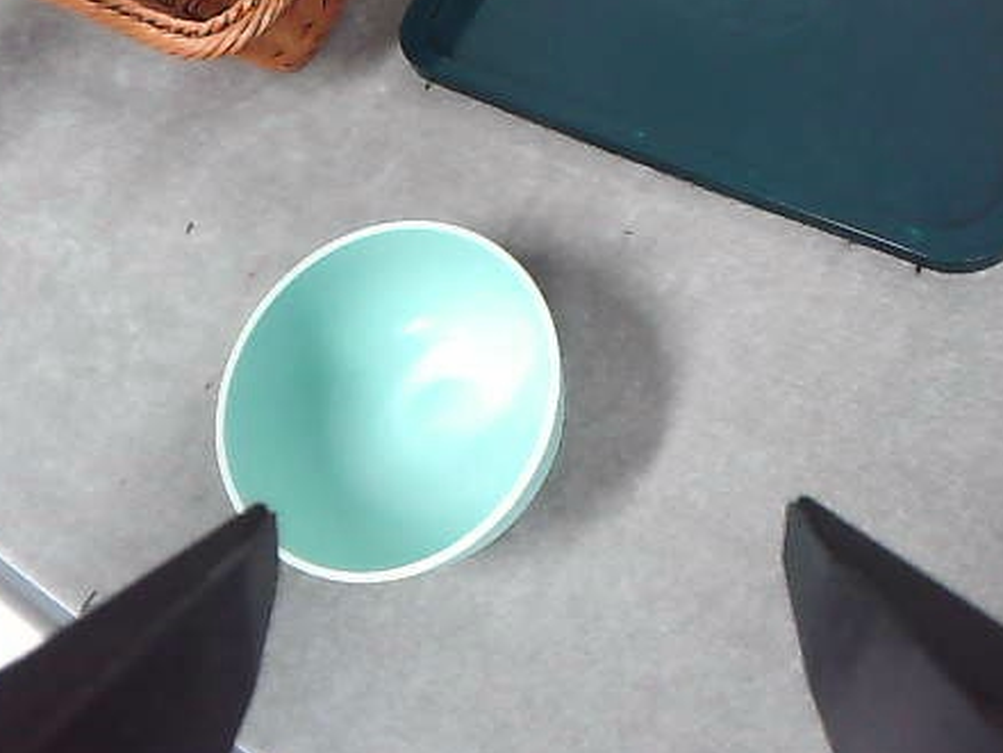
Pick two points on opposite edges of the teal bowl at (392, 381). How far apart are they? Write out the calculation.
True size ≈ 12.6 cm
Opposite edges: (388, 224), (388, 578)
Size in pixels = 578 - 224 = 354 px
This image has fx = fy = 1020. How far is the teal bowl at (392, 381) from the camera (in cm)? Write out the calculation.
Distance from the camera = focal length * true size / size in pixels = 1020 * 12.6 / 354 = 36.3 cm
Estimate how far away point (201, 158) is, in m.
0.469
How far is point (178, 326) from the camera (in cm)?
43.6
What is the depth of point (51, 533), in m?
0.415
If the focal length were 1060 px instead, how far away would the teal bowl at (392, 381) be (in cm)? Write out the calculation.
Distance from the camera = focal length * true size / size in pixels = 1060 * 12.6 / 354 = 37.7 cm
